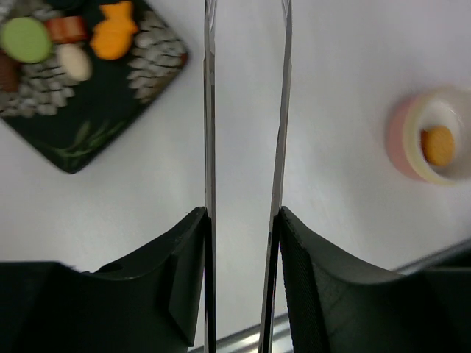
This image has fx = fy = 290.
If the dark plate at (96, 125) swapped spots with whatever lies at the centre of the frame, would the dark plate at (96, 125) head left or right?
Answer:
right
Of the gripper's right or left sides in the wrist camera view, which one has the green round at (26, 38)?
Answer:
left
To centre the green round at (26, 38), which direction would be counterproductive to pan, right or left?
Answer:
right
